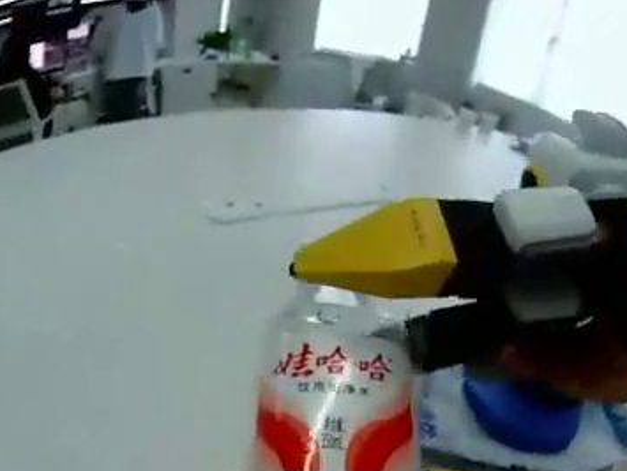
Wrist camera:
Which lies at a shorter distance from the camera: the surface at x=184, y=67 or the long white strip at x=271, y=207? The long white strip at x=271, y=207.
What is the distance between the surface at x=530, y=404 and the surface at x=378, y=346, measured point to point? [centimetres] Around 19 centimetres.
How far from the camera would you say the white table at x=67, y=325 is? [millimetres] Around 246 millimetres.
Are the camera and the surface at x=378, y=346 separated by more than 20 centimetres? No.
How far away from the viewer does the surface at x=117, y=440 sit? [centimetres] Around 17 centimetres.
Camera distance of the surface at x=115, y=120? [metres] Around 2.44 metres.
